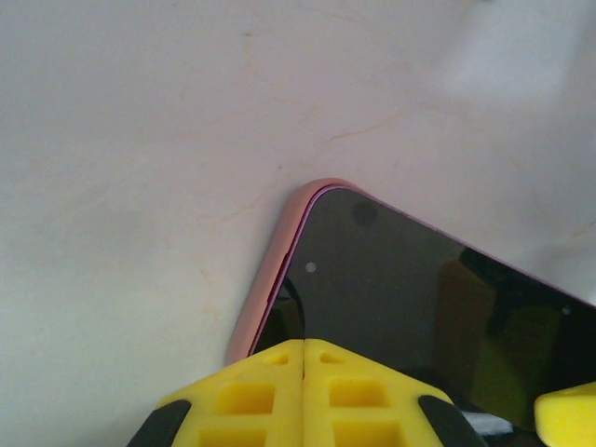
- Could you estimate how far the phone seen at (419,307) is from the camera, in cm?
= 13.4
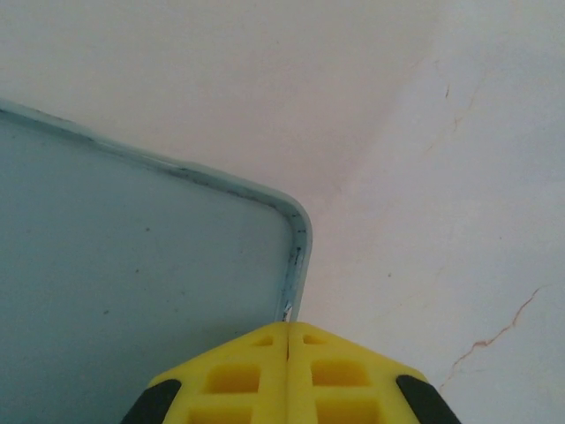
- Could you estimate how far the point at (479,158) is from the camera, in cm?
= 15.0
